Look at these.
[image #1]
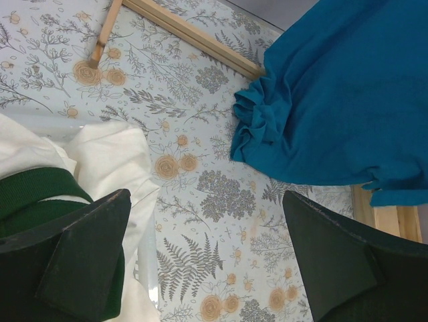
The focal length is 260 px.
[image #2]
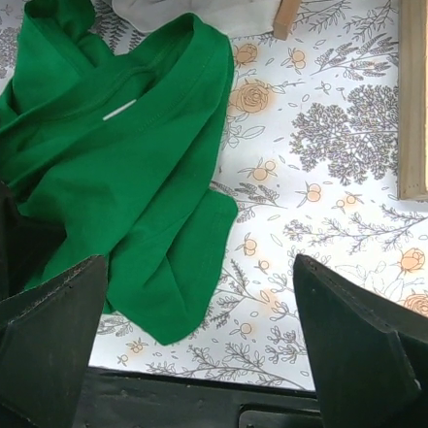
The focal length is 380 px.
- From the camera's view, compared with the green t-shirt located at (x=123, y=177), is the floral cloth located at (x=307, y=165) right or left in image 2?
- right
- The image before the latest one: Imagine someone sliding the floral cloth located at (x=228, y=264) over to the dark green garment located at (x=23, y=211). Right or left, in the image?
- left
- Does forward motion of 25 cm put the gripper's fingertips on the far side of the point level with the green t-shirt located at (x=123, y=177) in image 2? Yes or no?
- yes
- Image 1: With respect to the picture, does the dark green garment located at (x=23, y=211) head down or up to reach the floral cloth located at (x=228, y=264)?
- down
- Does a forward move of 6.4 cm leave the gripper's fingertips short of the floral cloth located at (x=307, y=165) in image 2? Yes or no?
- yes
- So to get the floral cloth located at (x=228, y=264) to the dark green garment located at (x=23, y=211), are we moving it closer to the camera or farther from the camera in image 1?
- closer
